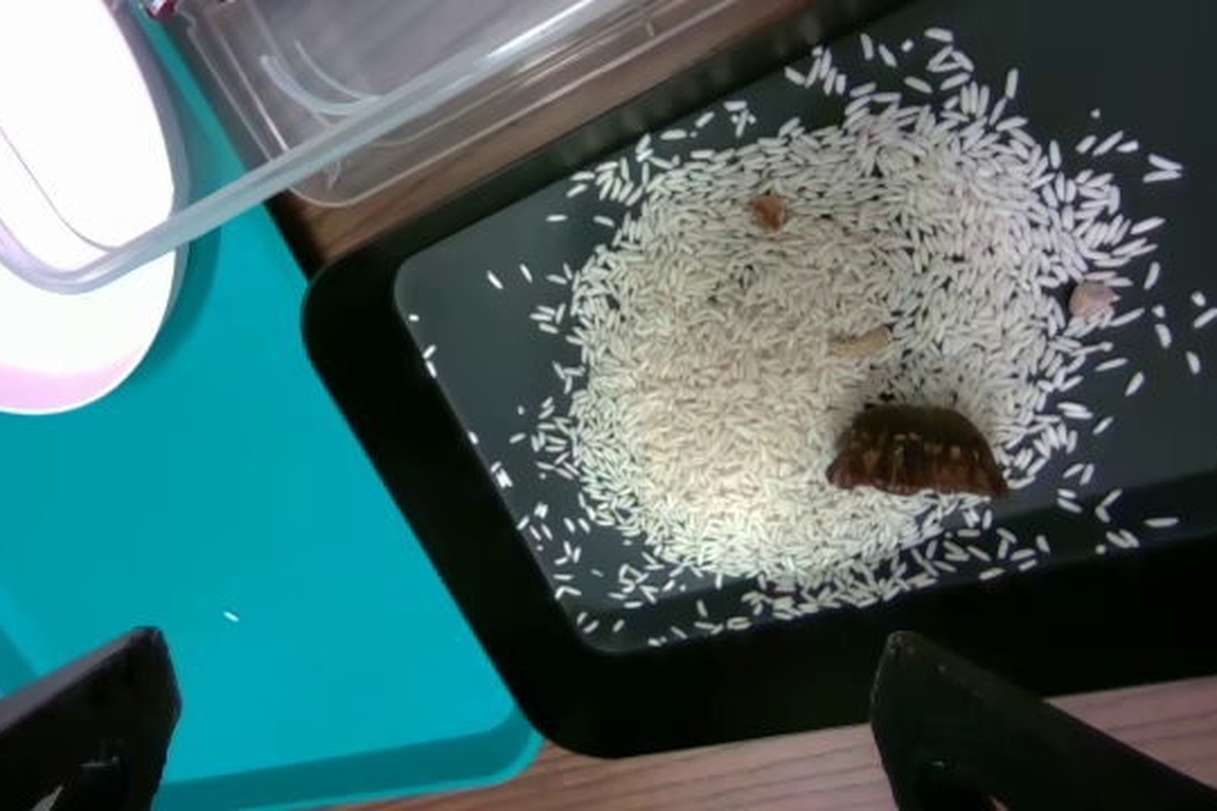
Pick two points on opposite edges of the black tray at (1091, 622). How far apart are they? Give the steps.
Real size ≈ 22.6 cm
Edge pixels: (357, 430), (1187, 314)
Size in pixels = √((1187 − 357)² + (430 − 314)²) = 838 px
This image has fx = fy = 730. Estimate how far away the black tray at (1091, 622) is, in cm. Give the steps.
Depth = focal length × real size / size in pixels = 730 × 22.6 / 838 = 19.7 cm
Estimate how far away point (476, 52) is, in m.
0.20
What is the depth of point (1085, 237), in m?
0.18
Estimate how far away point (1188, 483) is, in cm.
20.0
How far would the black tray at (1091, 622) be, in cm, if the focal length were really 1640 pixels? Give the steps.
Depth = focal length × real size / size in pixels = 1640 × 22.6 / 838 = 44.2 cm
